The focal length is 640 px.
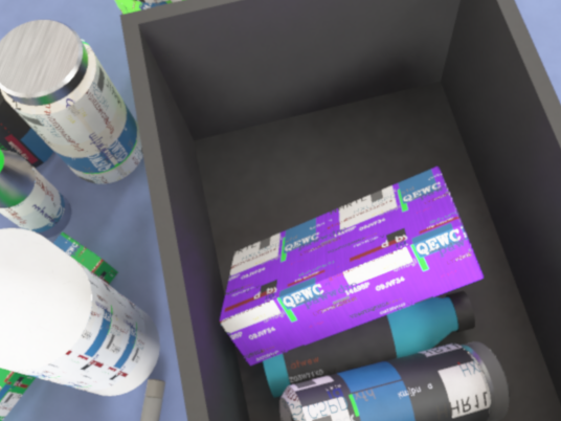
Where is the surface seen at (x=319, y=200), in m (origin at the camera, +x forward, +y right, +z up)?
(0.561, 0.035, 0.009)

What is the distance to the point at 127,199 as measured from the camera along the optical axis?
1.913ft

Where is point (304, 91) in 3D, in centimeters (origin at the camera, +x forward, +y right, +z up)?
(56.0, 2.1, 10.4)

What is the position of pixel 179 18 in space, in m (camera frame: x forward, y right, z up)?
(0.445, -0.069, 0.132)

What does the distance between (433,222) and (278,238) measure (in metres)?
0.132

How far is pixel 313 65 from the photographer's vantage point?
20.78 inches

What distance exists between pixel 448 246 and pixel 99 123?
0.288m

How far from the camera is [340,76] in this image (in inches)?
21.72

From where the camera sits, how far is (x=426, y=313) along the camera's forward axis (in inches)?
18.29

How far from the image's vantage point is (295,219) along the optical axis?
55.7cm

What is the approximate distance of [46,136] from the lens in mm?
508

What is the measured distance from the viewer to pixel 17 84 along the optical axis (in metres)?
0.459

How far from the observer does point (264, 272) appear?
452mm

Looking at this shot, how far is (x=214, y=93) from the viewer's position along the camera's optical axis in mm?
534
